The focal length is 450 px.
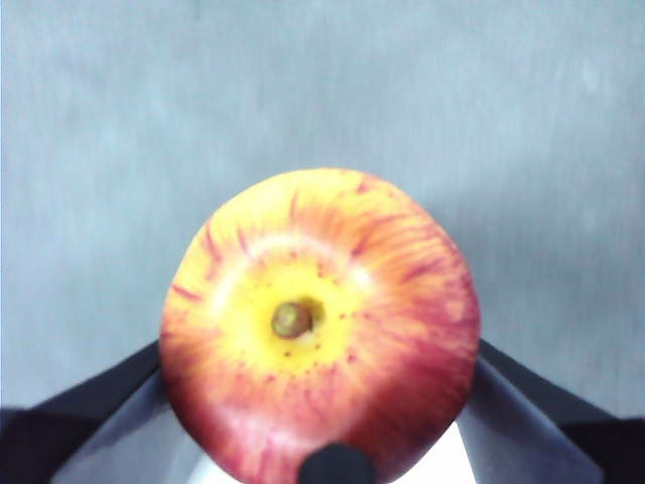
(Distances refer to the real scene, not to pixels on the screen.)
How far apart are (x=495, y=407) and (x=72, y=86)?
0.278m

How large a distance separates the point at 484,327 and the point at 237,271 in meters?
0.193

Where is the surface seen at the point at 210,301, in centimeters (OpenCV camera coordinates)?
(-2.6, 1.3, 9.7)

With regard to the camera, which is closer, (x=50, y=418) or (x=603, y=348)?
(x=50, y=418)

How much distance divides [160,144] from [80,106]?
0.171 feet

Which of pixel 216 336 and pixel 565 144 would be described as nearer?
pixel 216 336

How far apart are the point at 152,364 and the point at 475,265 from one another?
195 millimetres

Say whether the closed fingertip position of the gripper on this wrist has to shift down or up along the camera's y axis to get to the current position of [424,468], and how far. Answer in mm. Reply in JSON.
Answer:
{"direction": "down", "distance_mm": 92}

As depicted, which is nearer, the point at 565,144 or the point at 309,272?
the point at 309,272

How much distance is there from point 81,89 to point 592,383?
0.333 metres

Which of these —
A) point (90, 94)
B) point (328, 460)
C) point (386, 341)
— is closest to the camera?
point (328, 460)

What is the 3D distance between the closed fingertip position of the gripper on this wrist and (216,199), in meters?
0.149

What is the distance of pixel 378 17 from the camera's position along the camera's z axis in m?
0.278

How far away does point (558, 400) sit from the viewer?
96 mm

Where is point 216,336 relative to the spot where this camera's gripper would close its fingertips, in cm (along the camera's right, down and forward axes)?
(-2.4, -0.6, -3.8)

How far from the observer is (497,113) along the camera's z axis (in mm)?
271

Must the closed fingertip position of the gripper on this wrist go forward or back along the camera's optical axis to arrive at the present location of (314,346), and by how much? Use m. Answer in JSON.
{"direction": "back", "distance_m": 0.042}

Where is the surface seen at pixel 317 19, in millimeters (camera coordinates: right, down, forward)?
(-8, -134, 277)

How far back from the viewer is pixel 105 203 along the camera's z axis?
25.6cm

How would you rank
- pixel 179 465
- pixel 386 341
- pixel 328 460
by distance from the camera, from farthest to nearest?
pixel 179 465 > pixel 386 341 > pixel 328 460

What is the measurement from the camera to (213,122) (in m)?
0.265

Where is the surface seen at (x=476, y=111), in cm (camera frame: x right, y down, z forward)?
(8.7, -7.7, 27.1)

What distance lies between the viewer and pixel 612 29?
11.11 inches

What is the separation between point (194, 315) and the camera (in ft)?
0.324

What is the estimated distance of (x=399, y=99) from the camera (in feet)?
0.888

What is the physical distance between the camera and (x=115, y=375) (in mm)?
99

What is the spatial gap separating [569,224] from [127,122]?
0.261m
